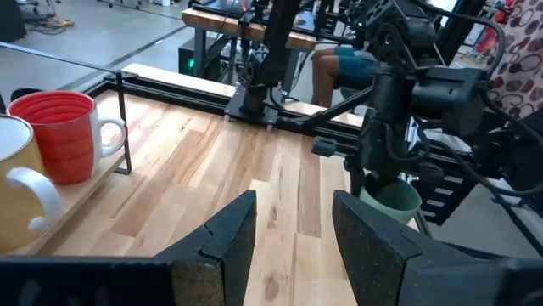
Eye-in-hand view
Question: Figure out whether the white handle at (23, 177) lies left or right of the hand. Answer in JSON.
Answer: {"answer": "left"}

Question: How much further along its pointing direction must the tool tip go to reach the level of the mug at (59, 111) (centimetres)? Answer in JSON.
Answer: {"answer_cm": 26.4}

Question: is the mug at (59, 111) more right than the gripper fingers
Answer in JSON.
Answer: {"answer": false}

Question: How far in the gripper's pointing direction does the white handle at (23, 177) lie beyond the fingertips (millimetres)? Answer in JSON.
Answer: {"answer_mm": 122}

